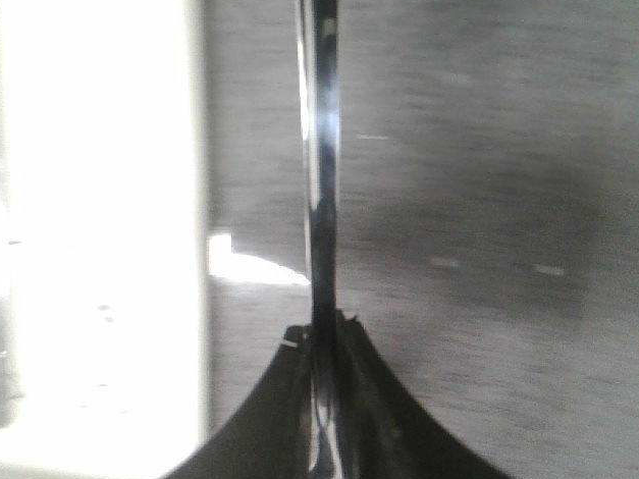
* **extra camera distance the spot at x=391, y=46 compared to the spot at x=309, y=95 (centimeters):** 6.6
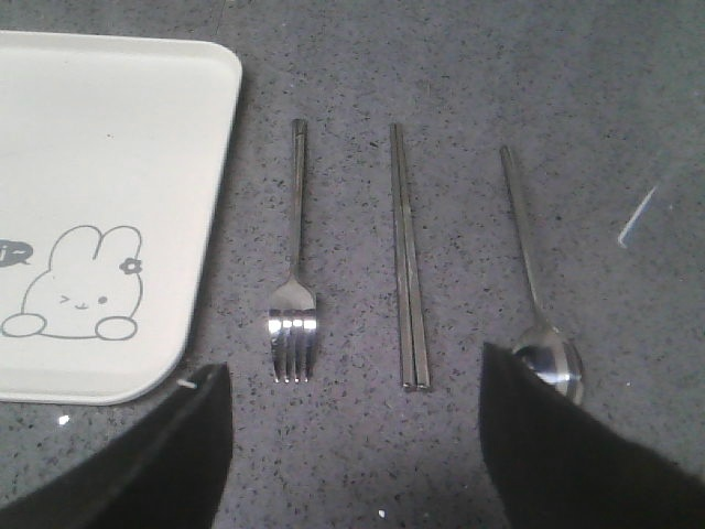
* **extra camera distance the spot at x=396, y=54 compared to the spot at x=520, y=475 (centimeters):** 32.1
